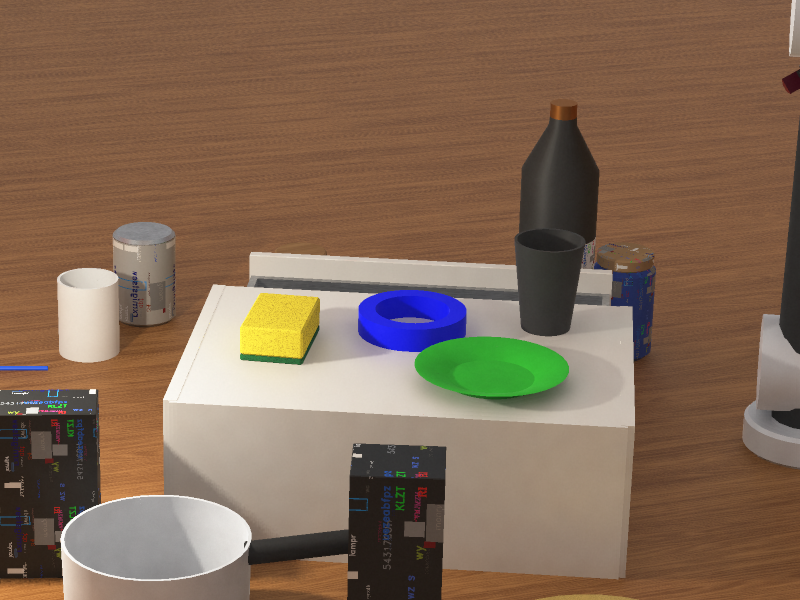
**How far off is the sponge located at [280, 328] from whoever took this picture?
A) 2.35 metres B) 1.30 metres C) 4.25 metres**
A) 2.35 metres

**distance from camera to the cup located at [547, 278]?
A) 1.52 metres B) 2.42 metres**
B) 2.42 metres

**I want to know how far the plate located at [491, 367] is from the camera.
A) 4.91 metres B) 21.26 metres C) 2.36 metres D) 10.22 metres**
C) 2.36 metres

